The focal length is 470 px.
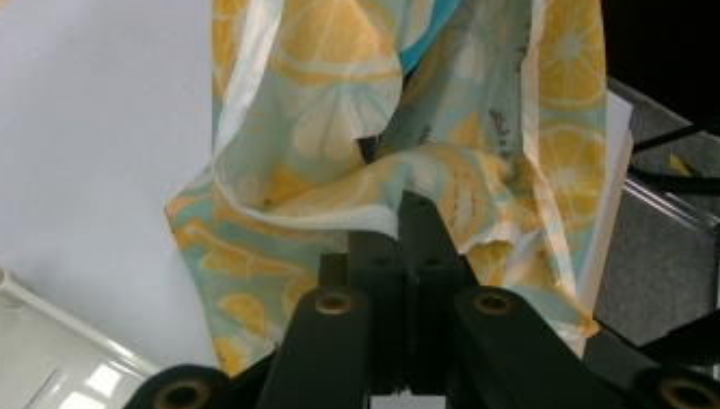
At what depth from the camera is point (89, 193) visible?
304 millimetres

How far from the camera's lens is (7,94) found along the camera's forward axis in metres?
0.31

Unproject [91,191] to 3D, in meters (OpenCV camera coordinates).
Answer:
(-0.179, -0.009, 0.305)

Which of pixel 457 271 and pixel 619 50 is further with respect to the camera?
pixel 619 50

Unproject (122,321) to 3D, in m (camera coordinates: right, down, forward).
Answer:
(-0.145, 0.071, 0.281)

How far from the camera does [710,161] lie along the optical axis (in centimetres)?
151.8

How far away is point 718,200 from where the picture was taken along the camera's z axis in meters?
1.46

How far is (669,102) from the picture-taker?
1.35 meters

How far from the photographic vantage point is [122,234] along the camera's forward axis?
0.30m

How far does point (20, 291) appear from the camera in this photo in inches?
9.42

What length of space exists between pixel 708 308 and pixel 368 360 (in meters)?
1.60

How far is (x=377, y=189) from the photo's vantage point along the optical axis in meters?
0.11

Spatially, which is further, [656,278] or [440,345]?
[656,278]

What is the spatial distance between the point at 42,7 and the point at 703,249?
1655 millimetres

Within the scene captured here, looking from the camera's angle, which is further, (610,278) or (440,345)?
(610,278)

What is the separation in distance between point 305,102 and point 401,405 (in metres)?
0.26

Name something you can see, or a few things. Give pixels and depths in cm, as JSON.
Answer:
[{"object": "bag", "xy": [338, 78], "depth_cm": 10.8}]

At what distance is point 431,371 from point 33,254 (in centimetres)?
29.2
